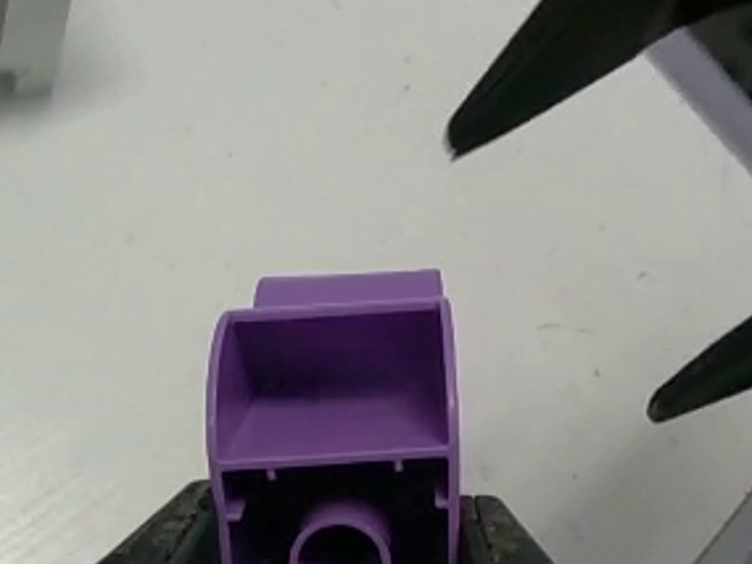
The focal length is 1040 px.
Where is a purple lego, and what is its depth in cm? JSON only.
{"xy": [331, 394], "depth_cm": 15.2}
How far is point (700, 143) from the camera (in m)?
0.685
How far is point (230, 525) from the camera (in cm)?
13.7
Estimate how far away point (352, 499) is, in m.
0.140
